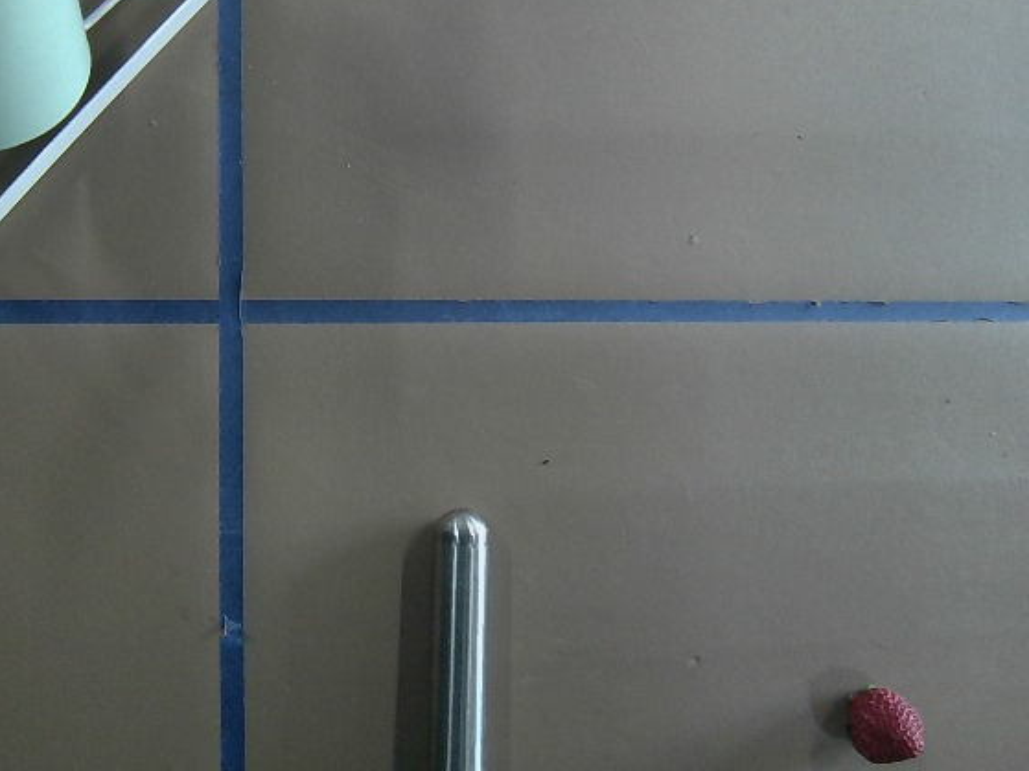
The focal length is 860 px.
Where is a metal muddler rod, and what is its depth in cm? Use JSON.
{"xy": [462, 532], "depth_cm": 35.9}
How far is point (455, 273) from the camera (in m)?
0.37
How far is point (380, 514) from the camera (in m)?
0.37
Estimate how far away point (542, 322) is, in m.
0.38
